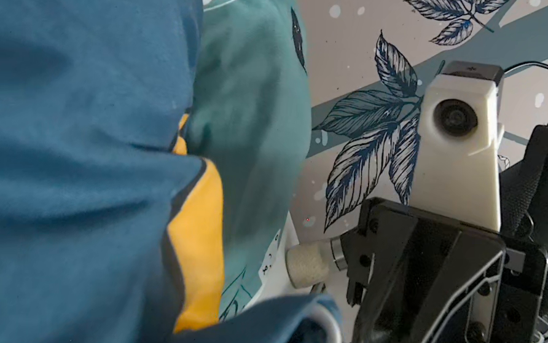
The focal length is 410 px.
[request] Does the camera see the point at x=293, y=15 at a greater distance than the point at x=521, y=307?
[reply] yes
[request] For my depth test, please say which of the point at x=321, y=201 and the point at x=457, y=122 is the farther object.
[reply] the point at x=321, y=201
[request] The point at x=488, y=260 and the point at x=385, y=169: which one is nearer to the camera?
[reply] the point at x=488, y=260
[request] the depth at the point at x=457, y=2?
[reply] approx. 71.8 cm
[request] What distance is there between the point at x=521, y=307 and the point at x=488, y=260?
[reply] approx. 4.2 cm
